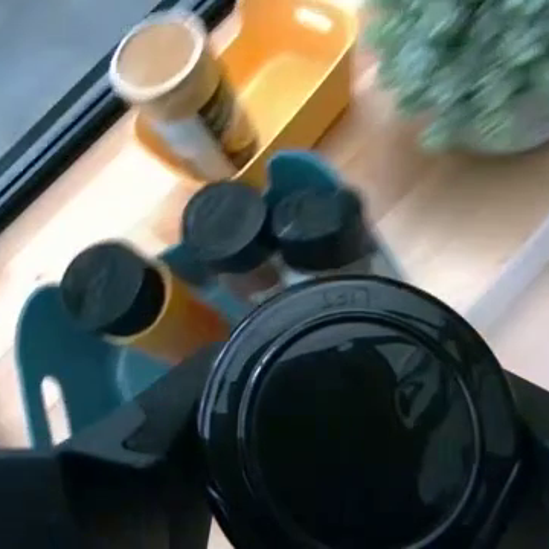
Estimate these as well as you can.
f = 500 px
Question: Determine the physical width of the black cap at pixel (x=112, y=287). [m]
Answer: approximately 0.049 m

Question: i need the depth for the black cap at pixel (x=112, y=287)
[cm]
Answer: approximately 23.1 cm

